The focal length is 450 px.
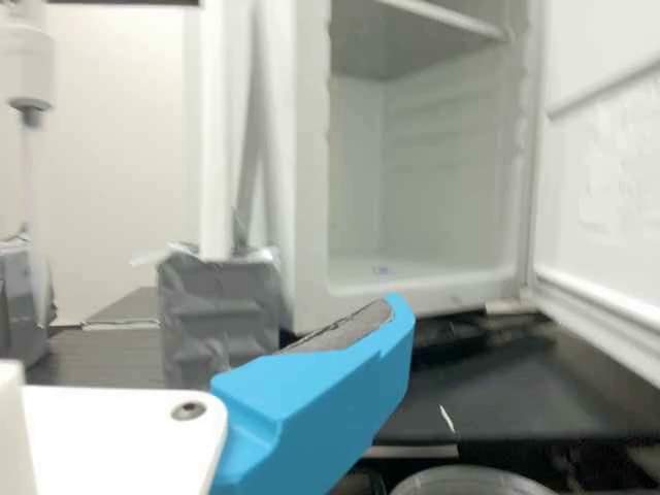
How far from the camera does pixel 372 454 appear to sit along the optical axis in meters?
0.312

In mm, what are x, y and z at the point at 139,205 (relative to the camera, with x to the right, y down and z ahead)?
(-494, -106, 1150)

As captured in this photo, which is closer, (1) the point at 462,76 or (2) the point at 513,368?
(2) the point at 513,368

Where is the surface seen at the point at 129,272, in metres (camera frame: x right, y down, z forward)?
(-0.530, 0.066, 1.171)

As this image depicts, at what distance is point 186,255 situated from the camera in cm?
35.4

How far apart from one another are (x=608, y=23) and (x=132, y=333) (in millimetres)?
589

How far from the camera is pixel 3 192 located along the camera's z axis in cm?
117.2

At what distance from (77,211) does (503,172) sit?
1024 mm

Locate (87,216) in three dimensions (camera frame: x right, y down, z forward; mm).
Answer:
(-620, -78, 1139)

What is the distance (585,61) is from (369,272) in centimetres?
30.4

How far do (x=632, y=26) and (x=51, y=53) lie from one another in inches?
18.40

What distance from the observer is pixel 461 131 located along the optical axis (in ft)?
2.089

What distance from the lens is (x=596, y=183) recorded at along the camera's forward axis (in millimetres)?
404

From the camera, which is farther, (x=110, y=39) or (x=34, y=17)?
(x=110, y=39)

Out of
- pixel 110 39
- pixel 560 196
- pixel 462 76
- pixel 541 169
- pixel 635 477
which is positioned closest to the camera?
pixel 635 477

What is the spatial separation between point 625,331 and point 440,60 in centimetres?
45.6

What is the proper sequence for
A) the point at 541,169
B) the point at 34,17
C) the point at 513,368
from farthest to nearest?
the point at 541,169
the point at 513,368
the point at 34,17

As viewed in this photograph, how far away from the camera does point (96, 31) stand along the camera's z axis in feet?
3.623

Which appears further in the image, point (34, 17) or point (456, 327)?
point (456, 327)

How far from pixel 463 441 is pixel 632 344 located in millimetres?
156

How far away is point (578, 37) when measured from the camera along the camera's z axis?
0.446m

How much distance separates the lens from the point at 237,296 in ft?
1.211

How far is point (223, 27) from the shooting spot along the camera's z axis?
359mm
